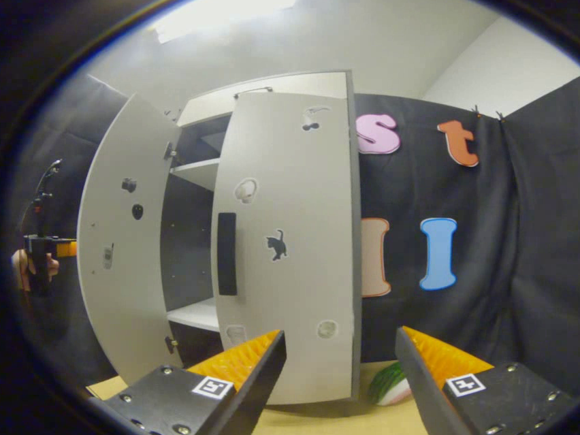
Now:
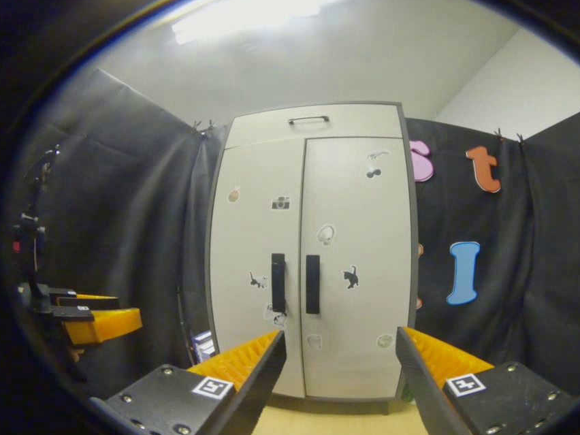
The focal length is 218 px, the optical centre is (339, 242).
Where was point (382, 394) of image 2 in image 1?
[336, 395]
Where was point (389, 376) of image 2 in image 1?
[339, 372]
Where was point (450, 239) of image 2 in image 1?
[421, 215]
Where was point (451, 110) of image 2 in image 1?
[434, 93]
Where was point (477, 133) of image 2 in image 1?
[451, 108]
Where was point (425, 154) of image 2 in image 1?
[391, 127]
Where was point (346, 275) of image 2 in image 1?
[271, 242]
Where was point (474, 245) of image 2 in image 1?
[450, 222]
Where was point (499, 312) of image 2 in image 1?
[483, 298]
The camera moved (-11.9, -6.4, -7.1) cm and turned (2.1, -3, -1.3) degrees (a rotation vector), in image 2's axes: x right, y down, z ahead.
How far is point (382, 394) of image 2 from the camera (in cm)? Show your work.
Match in image 1: (336, 395)
Lens distortion: too large to triangulate
Estimated depth: about 45.9 cm
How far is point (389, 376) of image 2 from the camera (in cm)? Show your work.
Match in image 1: (339, 372)
Lens distortion: too large to triangulate
Estimated depth: about 46.3 cm
